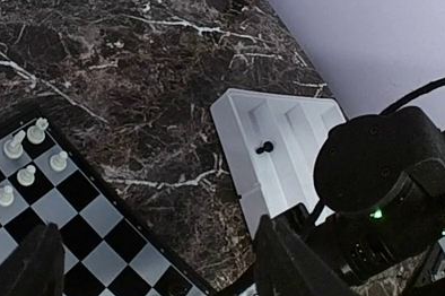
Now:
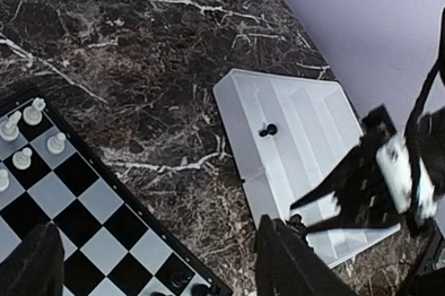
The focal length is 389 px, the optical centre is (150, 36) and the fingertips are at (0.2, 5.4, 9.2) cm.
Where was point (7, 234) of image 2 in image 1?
[12, 247]
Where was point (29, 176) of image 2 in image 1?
[33, 192]
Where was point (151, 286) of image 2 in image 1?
out of view
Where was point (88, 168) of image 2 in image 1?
[89, 185]
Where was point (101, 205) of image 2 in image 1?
[101, 219]
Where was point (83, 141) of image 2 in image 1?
[84, 159]
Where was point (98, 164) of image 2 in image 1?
[99, 181]
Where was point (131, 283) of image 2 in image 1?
[130, 294]
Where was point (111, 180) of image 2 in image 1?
[111, 196]
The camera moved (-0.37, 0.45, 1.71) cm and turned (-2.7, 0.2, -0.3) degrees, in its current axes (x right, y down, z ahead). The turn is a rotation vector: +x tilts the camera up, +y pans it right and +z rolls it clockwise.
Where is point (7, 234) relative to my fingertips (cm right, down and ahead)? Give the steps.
In image 1: (12, 247)
Lens distortion: too large to triangulate
Depth ≈ 25.7 cm
Right of the camera ≈ -11.0 cm
Down from the camera ≈ 15.1 cm
Offset = (right, down, depth) − fingertips = (-11.0, 15.1, 25.7) − (0.2, 5.4, 9.2) = (-11.2, 9.7, 16.5) cm
Between the fingers? no
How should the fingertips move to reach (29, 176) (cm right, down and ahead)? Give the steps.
In image 1: (33, 192)
Lens distortion: too large to triangulate
Depth ≈ 29.8 cm
Right of the camera ≈ -10.0 cm
Down from the camera ≈ 11.6 cm
Offset = (right, down, depth) − fingertips = (-10.0, 11.6, 29.8) − (0.2, 5.4, 9.2) = (-10.2, 6.2, 20.6) cm
Between the fingers? no
